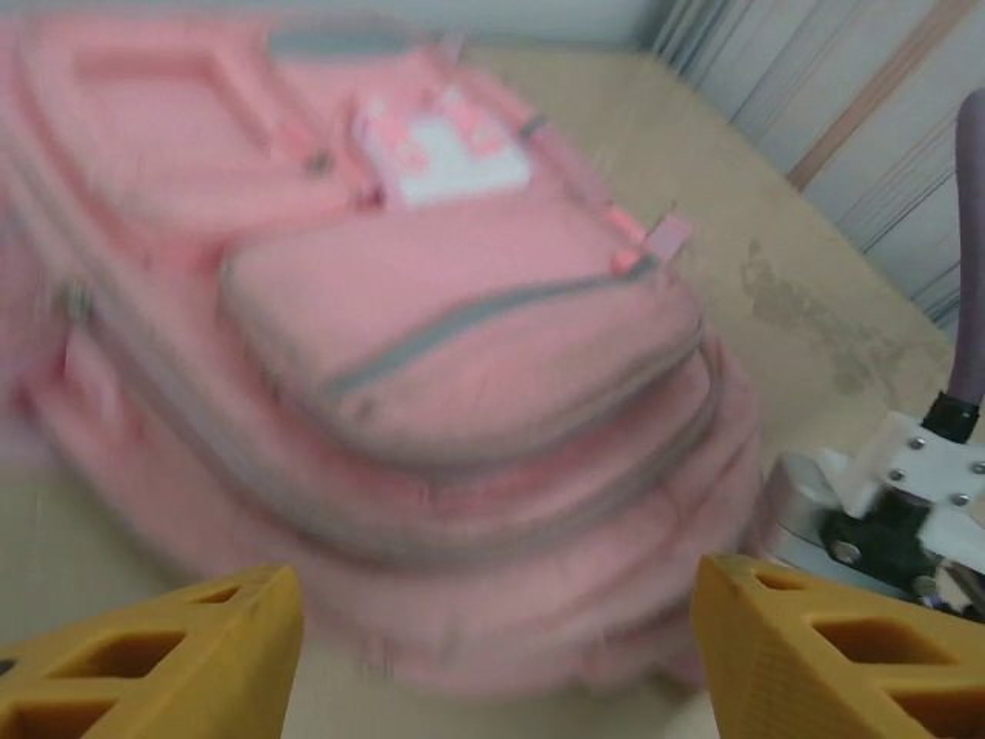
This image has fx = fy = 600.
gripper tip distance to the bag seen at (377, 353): 6 inches
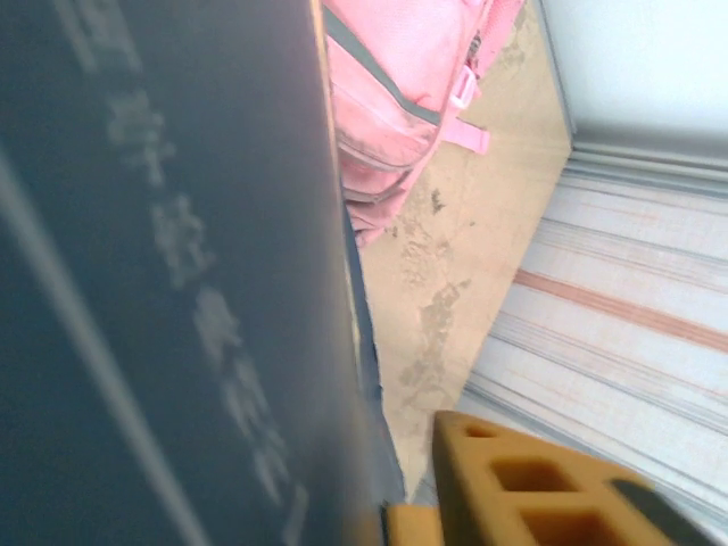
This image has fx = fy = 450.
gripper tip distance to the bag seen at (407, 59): 10 inches
